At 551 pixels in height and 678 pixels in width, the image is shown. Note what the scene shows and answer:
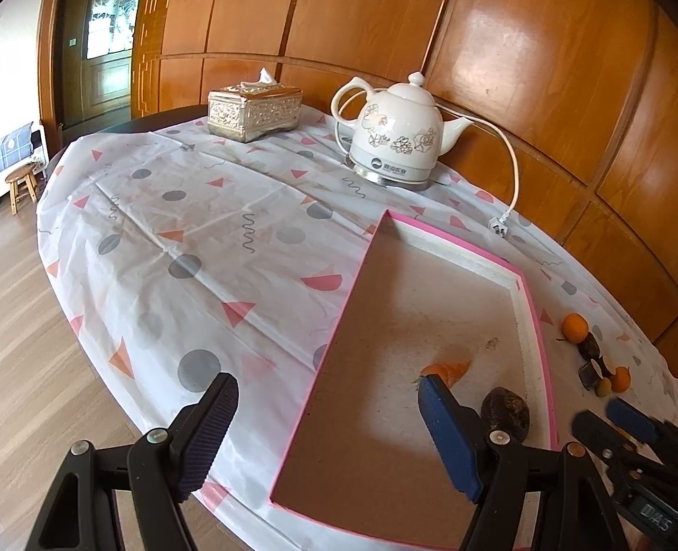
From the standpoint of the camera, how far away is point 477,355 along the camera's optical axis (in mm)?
230

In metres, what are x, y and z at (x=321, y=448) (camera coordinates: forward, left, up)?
(0.149, 0.009, -0.101)

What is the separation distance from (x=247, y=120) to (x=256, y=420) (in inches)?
19.49

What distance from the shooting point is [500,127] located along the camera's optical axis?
0.438m

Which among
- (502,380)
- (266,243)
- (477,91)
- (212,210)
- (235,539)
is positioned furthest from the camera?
(477,91)

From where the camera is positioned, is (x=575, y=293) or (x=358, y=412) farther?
(x=575, y=293)

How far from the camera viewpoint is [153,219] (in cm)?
26.7

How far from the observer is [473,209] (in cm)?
47.7

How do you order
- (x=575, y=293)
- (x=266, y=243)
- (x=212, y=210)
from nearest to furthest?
(x=266, y=243), (x=212, y=210), (x=575, y=293)

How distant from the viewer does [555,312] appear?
327mm

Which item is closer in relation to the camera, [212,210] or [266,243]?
[266,243]

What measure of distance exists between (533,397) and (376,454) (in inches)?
6.08

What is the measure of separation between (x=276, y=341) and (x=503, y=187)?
515 millimetres

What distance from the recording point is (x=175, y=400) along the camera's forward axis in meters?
0.156

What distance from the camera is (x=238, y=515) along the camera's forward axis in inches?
4.87

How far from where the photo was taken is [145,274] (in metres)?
0.213

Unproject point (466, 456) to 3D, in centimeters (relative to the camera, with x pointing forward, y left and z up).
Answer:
(6.5, -3.6, -5.0)

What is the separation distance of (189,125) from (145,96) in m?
1.836

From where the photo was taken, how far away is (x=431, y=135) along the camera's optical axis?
0.403 meters

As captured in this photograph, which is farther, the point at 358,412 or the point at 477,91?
the point at 477,91

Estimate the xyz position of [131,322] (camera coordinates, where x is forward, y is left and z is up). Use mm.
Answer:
(183, 162, -34)

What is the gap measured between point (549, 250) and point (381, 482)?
513mm

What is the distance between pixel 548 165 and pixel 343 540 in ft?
1.999
